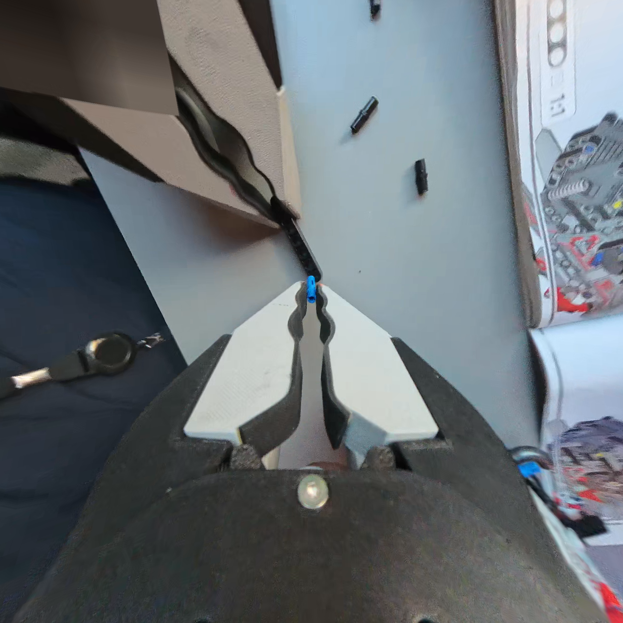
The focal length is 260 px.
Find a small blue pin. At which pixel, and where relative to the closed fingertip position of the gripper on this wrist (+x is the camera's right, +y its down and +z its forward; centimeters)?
[311, 289], offset (0.0, 0.2, -1.4)

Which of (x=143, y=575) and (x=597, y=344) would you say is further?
(x=597, y=344)

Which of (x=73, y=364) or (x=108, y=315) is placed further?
(x=108, y=315)

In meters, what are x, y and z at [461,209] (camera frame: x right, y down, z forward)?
(0.081, -0.055, 0.142)

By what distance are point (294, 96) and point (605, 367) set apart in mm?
221

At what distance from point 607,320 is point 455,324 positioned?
7.6cm

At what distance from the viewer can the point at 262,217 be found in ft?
0.46

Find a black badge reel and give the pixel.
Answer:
(107, 354)

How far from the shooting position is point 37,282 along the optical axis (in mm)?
192

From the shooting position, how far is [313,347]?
18.6cm

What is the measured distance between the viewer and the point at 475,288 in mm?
154

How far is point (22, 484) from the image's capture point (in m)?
0.17

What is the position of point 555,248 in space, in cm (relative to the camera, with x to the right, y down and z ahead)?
(11.9, -3.1, 12.8)

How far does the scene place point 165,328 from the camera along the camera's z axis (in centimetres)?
23.7

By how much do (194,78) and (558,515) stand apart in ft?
1.07

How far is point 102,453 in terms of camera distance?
20.5cm

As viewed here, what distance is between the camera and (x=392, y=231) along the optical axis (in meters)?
0.15

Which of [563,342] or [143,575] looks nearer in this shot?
[143,575]

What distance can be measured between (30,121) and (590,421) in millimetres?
542
